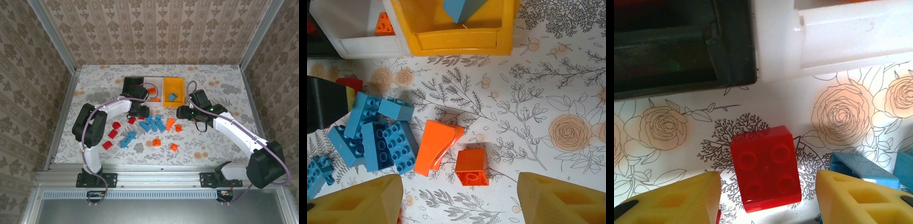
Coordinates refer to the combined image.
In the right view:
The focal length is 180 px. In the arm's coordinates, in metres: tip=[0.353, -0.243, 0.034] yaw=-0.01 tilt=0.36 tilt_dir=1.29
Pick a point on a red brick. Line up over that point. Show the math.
Red brick: pixel (763, 158)
Spot straight below the gripper: (768, 178)
Offset right in the picture ~ -0.002 m
Offset up in the picture ~ 0.012 m
Picture right, in the arm's axes = (cos(yaw), sin(yaw)) = (cos(-0.01), sin(-0.01)) = (1.000, -0.010)
Picture up, in the arm's axes = (-sin(yaw), cos(yaw)) = (0.010, 1.000)
Move = offset right * picture right + offset up * picture up = -0.002 * (1.000, -0.010) + 0.012 * (0.010, 1.000) = (-0.002, 0.012) m
Goal = tip + move = (0.353, -0.243) + (-0.002, 0.012) = (0.351, -0.231) m
Distance to move = sqrt((-0.002)**2 + 0.012**2) = 0.012 m
Lined up before moving (within 0.02 m)? 0.012 < 0.02, so yes
